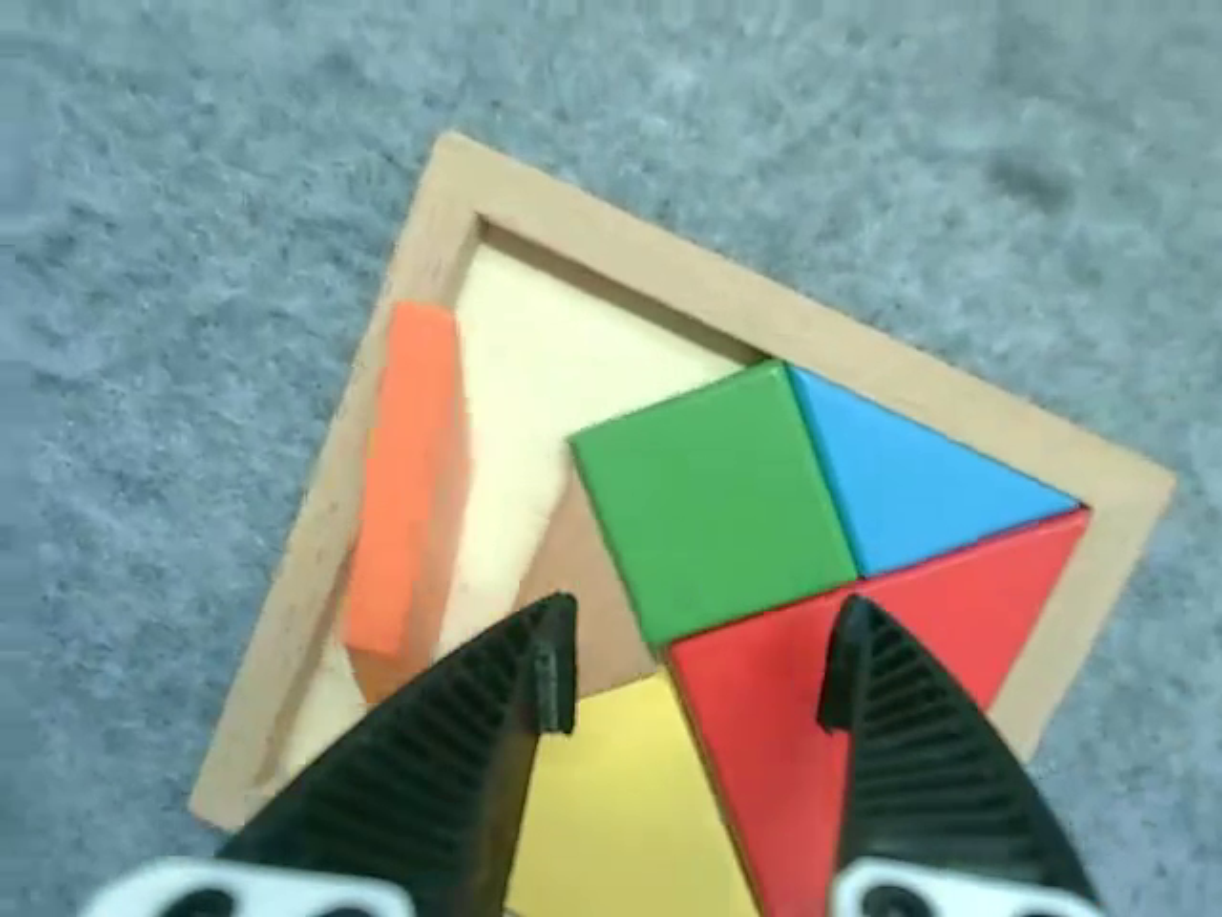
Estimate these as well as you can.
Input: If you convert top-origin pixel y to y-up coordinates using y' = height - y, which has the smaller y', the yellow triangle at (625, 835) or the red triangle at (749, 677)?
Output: the yellow triangle
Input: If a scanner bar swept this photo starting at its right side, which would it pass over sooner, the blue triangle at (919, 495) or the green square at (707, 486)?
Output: the blue triangle
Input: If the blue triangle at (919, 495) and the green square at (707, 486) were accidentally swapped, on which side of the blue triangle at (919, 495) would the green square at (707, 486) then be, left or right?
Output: right
